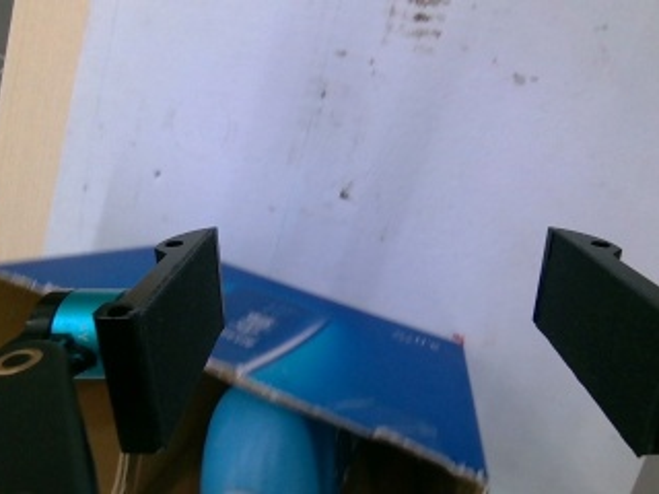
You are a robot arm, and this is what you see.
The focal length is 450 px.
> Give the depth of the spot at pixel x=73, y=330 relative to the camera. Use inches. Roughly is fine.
3 inches
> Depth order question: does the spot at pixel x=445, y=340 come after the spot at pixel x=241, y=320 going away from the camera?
Yes
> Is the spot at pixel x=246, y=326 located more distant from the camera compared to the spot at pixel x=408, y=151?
No
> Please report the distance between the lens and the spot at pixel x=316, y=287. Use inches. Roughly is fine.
13 inches
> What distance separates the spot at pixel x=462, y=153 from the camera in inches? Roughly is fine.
12 inches
